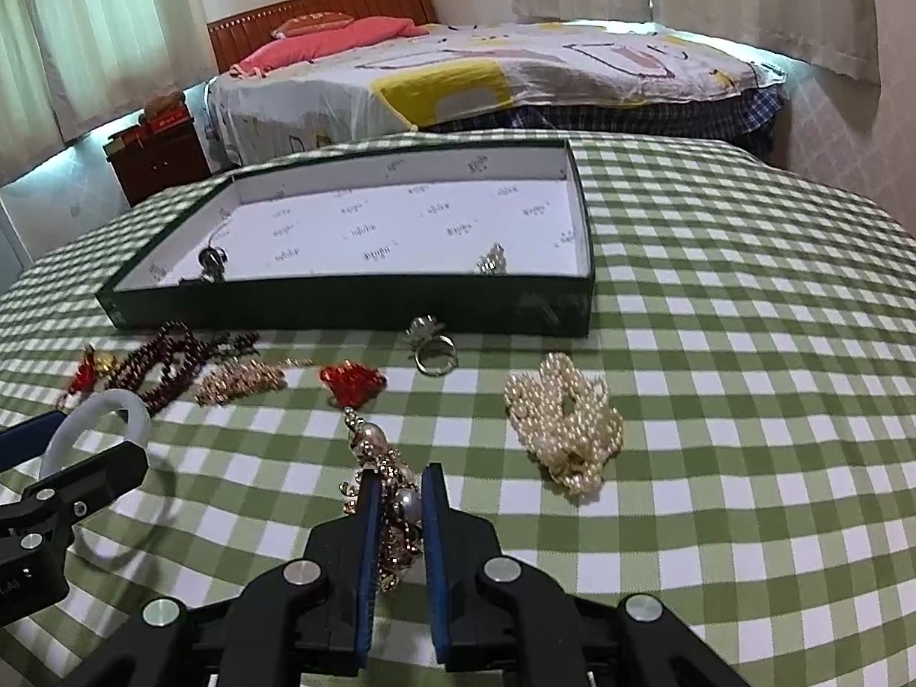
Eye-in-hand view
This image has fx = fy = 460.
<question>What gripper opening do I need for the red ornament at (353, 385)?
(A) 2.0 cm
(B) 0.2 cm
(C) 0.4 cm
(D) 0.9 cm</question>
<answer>A</answer>
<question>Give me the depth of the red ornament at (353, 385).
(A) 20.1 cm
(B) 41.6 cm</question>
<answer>A</answer>
